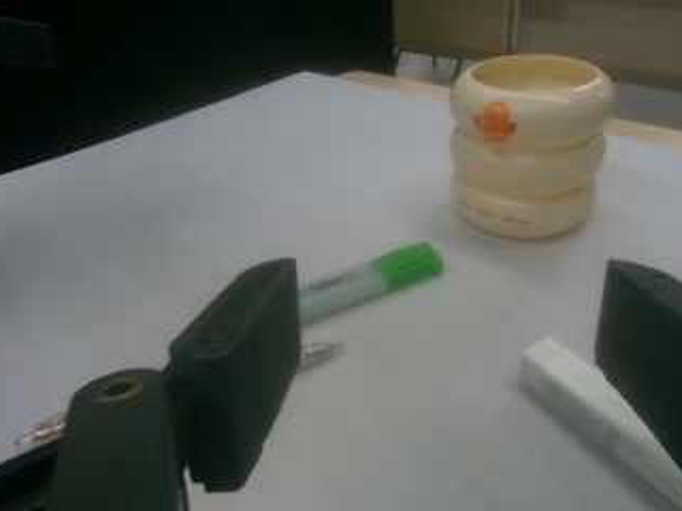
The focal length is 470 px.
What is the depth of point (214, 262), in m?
0.316
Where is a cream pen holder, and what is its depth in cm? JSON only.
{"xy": [531, 101], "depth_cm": 26.1}
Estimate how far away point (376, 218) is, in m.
0.349
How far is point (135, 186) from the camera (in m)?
0.411
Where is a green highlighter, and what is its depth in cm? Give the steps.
Pixel: (335, 292)
Edges: (362, 265), (374, 297)
Apparent span = √((374 - 362)² + (297 - 265)²) = 34 px
Actual span ≈ 2.0 cm
Depth = focal length × actual span / apparent span = 470 × 2.0 / 34 = 27.6 cm
